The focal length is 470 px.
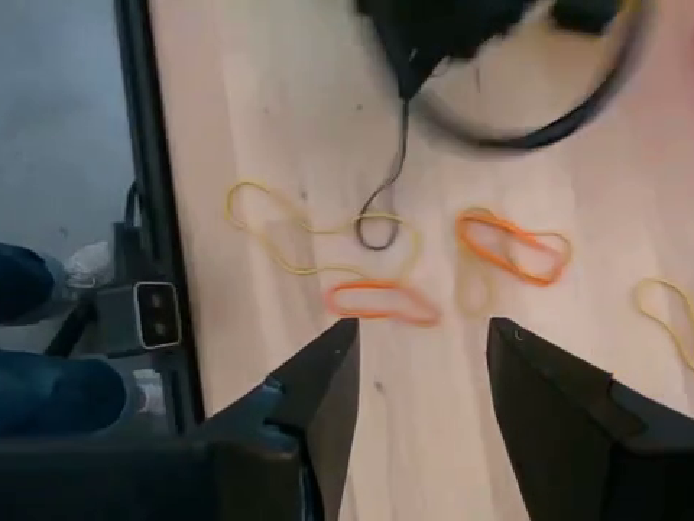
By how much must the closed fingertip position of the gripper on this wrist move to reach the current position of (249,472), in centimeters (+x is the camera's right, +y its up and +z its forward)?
(-2.8, 0.0, -6.5)

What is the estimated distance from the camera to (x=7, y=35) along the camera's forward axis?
48.91 inches

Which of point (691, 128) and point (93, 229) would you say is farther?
point (93, 229)

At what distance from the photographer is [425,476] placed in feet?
1.050

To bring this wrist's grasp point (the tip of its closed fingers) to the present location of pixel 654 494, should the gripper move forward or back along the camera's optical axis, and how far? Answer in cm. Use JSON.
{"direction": "back", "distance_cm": 5.4}

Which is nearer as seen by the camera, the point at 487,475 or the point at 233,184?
the point at 487,475

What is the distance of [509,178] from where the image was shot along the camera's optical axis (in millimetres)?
326

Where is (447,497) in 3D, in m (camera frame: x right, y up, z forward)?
(0.069, -0.163, 0.317)

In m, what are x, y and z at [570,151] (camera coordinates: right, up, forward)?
(0.159, 0.078, 0.321)

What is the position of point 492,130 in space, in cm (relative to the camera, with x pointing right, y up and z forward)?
(10.4, 9.3, 33.0)

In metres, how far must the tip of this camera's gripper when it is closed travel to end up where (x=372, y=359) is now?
0.228

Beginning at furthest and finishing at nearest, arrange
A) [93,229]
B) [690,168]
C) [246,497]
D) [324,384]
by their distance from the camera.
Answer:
[93,229]
[690,168]
[324,384]
[246,497]

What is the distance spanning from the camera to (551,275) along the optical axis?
0.317 metres

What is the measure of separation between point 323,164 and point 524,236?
0.501ft

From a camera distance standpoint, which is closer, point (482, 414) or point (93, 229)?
point (482, 414)

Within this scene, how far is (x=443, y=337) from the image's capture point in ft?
1.065

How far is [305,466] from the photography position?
0.061m

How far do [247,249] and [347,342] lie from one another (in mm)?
270

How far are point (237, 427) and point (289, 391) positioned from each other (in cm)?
1.1

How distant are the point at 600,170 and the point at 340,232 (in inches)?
7.47

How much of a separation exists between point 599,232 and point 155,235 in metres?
0.317

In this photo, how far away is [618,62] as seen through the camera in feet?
1.053

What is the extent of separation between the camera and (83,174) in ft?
3.868

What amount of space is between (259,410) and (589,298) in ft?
1.005

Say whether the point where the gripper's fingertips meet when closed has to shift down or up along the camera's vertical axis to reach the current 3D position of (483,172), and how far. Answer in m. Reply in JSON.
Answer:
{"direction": "up", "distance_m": 0.081}

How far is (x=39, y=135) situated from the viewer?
1205 millimetres

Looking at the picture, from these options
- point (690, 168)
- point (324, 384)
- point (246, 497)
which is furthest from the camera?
point (690, 168)
